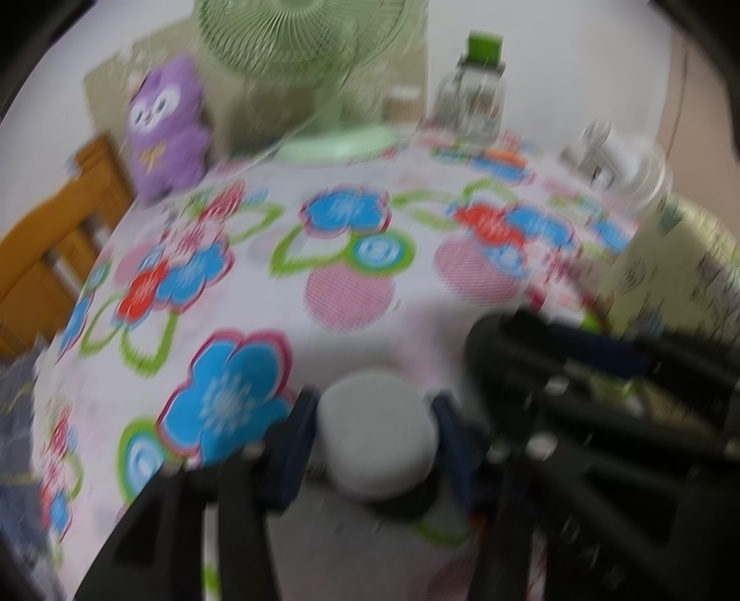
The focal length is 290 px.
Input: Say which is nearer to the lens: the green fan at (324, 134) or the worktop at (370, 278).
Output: the worktop
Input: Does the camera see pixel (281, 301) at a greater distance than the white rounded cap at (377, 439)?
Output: yes
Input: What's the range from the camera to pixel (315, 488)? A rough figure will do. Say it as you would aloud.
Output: ten centimetres
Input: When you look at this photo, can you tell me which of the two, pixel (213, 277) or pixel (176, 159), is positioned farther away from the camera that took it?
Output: pixel (176, 159)
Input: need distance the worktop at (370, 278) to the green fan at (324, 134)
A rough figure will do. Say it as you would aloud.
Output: twenty-seven centimetres
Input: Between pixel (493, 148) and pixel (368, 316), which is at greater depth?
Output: pixel (493, 148)
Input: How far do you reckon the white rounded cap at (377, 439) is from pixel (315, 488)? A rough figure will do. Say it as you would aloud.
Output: four centimetres
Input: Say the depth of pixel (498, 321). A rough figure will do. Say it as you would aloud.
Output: thirteen centimetres
